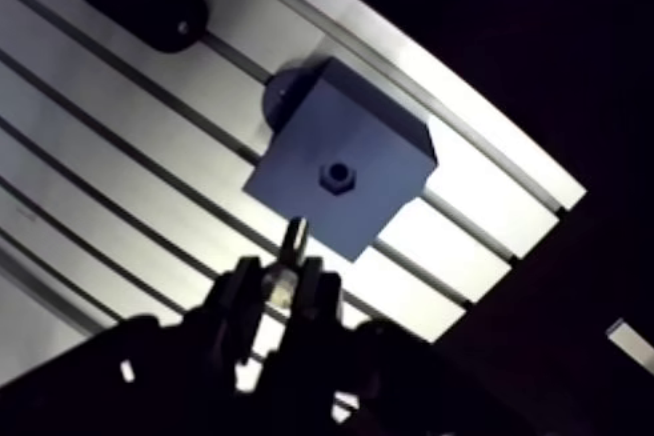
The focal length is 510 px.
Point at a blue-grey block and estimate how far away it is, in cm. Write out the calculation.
Location: (348, 131)
Edges: (286, 122), (404, 204)
Span in pixels = √((404 - 286)² + (204 - 122)²) = 144 px
Real span ≈ 7.4 cm
Distance = focal length · real span / span in pixels = 510 · 7.4 / 144 = 26.2 cm
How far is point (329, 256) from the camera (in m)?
0.365
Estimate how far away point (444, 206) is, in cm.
35.1
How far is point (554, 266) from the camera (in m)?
1.476
